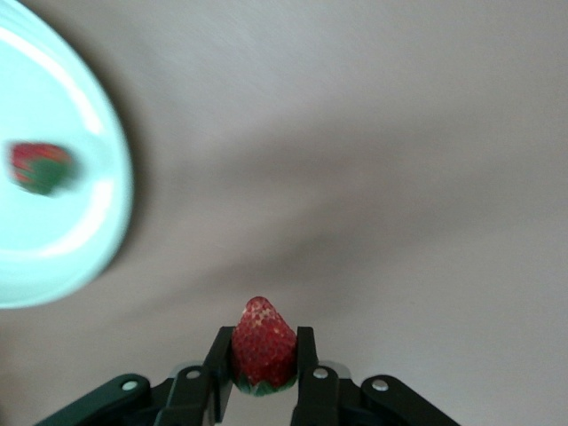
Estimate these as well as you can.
please estimate depth for the point at (495, 228)
1) 236 millimetres
2) 78 millimetres
3) 136 millimetres
4) 411 millimetres
Answer: 1
The point at (495, 228) is how far from the point at (382, 312)?
1) 99 millimetres
2) 153 millimetres
Answer: 1
What distance is there between the point at (80, 130) and the point at (180, 186)?
1) 68 millimetres
2) 41 millimetres
Answer: 1
Tell me how far into the scene the point at (382, 312) sits, measured from the camera.
1) 258 millimetres
2) 118 millimetres
Answer: 1
I want to know how far the point at (59, 194) is from the point at (11, 121).
1) 51 millimetres
2) 28 millimetres
Answer: 1
